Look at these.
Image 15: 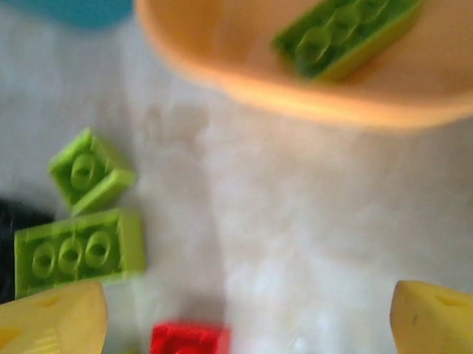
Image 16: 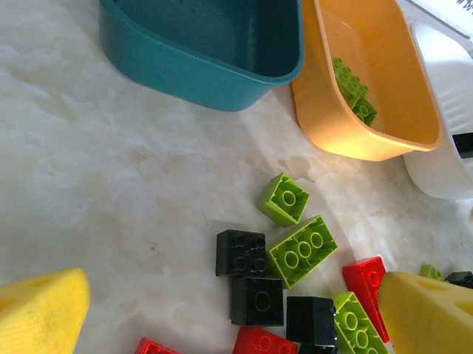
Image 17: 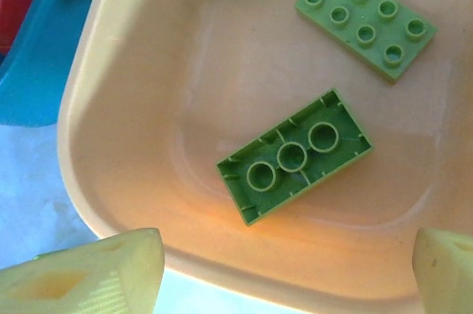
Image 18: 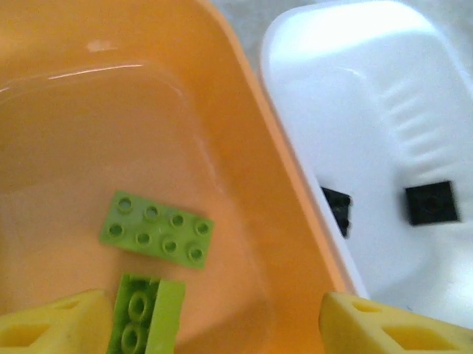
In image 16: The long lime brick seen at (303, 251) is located 15 cm from the end effector's fingertips.
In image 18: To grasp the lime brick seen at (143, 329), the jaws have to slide left.
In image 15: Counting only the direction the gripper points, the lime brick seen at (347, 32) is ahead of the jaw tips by 12 cm.
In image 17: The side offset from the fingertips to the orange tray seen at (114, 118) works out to 7 cm to the left.
